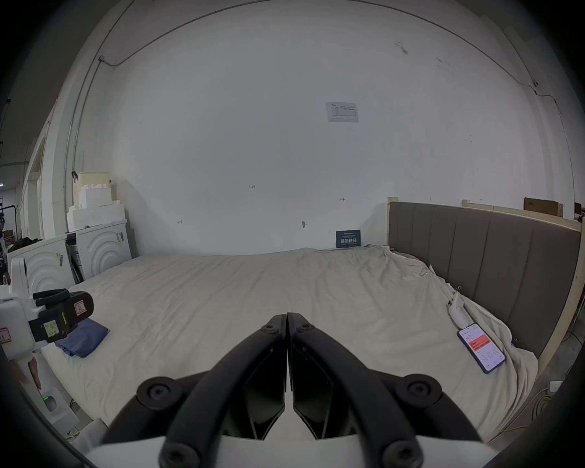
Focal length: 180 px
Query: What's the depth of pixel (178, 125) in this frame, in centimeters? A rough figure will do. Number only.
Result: 115
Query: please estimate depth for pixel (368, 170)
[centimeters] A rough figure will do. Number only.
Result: 116
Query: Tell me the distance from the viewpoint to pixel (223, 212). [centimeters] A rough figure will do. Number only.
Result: 127
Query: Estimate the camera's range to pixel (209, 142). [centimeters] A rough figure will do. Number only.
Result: 117
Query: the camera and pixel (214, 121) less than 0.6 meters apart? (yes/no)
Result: no
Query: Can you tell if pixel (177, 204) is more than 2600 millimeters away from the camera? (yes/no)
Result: no
